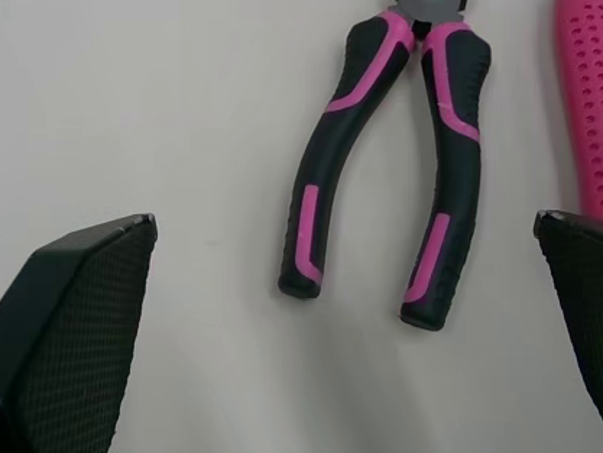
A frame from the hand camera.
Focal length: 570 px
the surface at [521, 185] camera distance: 179 mm
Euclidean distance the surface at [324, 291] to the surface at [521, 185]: 70 mm
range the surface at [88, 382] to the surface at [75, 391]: 3 mm
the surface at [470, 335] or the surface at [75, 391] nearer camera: the surface at [75, 391]
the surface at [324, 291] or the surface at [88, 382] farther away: the surface at [324, 291]
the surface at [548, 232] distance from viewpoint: 97 mm
